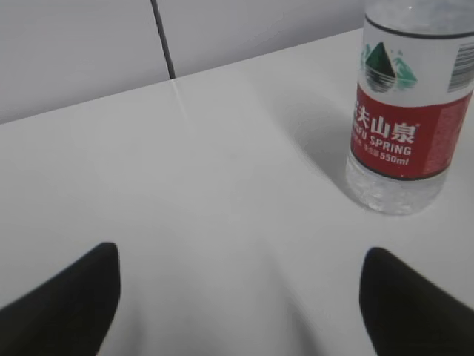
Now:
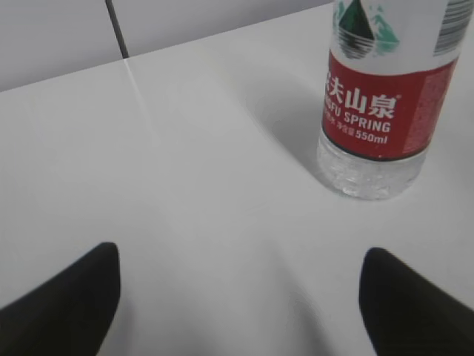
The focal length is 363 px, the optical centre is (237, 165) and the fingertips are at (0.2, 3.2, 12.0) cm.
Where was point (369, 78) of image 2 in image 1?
[392, 109]
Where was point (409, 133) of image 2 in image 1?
[428, 157]
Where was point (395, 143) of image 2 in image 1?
[415, 165]
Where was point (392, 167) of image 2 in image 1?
[414, 186]
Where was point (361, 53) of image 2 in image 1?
[385, 87]
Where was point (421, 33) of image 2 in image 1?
[436, 73]
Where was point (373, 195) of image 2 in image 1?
[397, 210]
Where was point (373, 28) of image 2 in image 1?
[395, 68]
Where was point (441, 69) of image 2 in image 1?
[455, 102]
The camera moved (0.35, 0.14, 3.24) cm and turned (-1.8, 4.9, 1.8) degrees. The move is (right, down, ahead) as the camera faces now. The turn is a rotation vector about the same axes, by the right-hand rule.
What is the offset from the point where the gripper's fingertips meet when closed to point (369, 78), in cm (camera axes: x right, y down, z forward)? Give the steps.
Match in image 1: (392, 109)
Lens distortion: small
Corrected for the turn = (392, 109) rotated by (1.8, -4.9, -1.8) degrees = (355, 95)
Shift in y = 95 − 78 = 17 px
Pixels from centre = 95 − 165 = -70 px
Depth = (focal length × move down − pixels from centre × move ahead) ÷ shift = (363 × 0.14 − (-70) × 3.24) ÷ 17 = (50.82 − (-226.8)) ÷ 17 = 277.62 ÷ 17 = 16.3 cm
Right of the camera = (x − centre x) × depth ÷ focal length = (369 − 237) × 16.3 ÷ 363 = 5.9 cm
Down from the camera = (y − centre y) × depth ÷ focal length = (78 − 165) × 16.3 ÷ 363 = -3.9 cm
From the fingertips = (right, down, depth) − fingertips = (5.9, -3.9, 16.3) − (0.2, 3.2, 12.0) = (5.7, -7.1, 4.3) cm
Between the fingers? no
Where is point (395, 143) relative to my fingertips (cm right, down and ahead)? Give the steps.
Match in image 1: (415, 165)
Lens distortion: small
Corrected for the turn = (415, 165) rotated by (1.8, -4.9, -1.8) degrees = (378, 149)
Shift in x = 378 − 395 = -17 px
Pixels from centre = 378 − 237 = 141 px
Depth = (focal length × move right − pixels from centre × move ahead) ÷ shift = (363 × 0.35 − 141 × 3.24) ÷ (-17) = (127.05 − 456.84) ÷ (-17) = -329.79 ÷ (-17) = 19.4 cm
Right of the camera = (x − centre x) × depth ÷ focal length = (395 − 237) × 19.4 ÷ 363 = 8.4 cm
Down from the camera = (y − centre y) × depth ÷ focal length = (143 − 165) × 19.4 ÷ 363 = -1.2 cm
From the fingertips = (right, down, depth) − fingertips = (8.4, -1.2, 19.4) − (0.2, 3.2, 12.0) = (8.2, -4.4, 7.4) cm
Between the fingers? no
